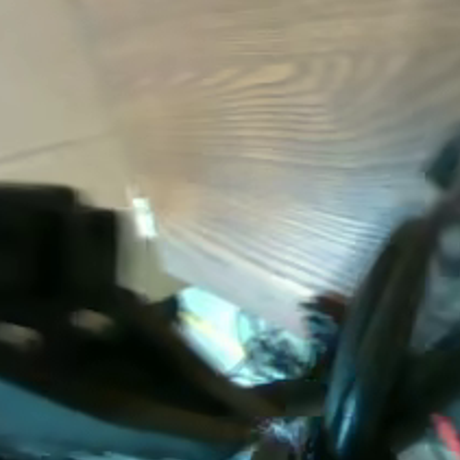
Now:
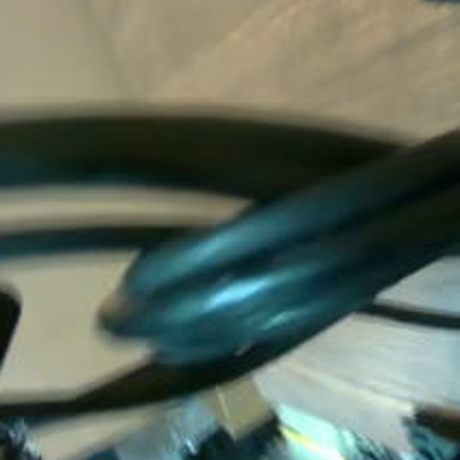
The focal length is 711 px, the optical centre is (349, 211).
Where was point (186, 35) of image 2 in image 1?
out of view
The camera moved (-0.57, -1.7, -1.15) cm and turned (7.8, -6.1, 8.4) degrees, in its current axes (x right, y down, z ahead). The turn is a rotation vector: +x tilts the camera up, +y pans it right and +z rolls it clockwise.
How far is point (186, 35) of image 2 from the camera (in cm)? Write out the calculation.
Same point in image 1: out of view, so can't triangulate
Depth by eye ≈ 71.0 cm
